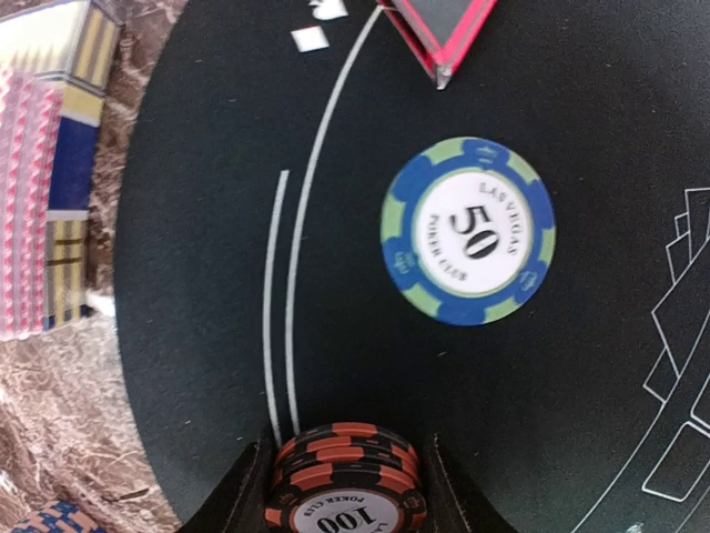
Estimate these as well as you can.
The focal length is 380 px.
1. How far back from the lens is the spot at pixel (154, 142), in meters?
0.087 meters
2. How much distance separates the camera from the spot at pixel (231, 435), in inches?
3.8 inches
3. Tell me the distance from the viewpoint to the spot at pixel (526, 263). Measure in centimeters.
7.7 centimeters
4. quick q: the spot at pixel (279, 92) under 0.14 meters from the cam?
Yep
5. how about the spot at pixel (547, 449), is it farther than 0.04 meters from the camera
Yep
